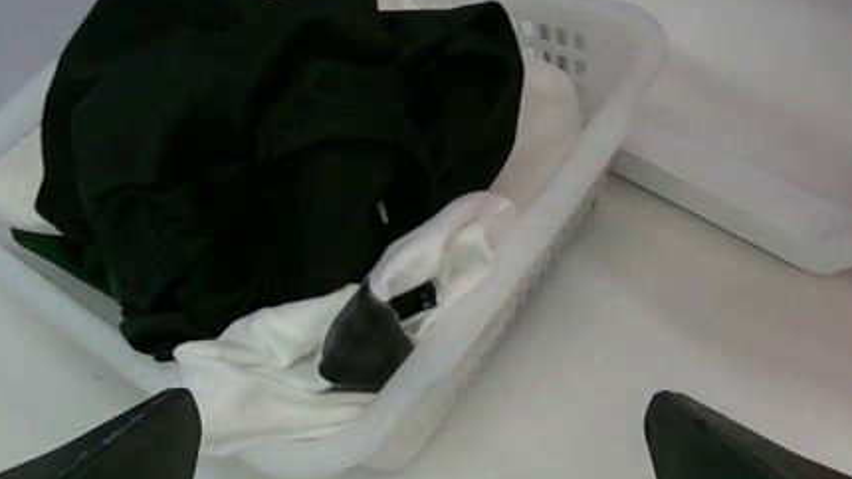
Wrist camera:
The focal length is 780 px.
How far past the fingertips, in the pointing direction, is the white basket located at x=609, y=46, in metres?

0.248

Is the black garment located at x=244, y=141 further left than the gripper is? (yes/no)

Yes.

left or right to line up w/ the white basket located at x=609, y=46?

right

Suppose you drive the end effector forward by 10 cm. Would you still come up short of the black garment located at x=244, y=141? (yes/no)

Yes.

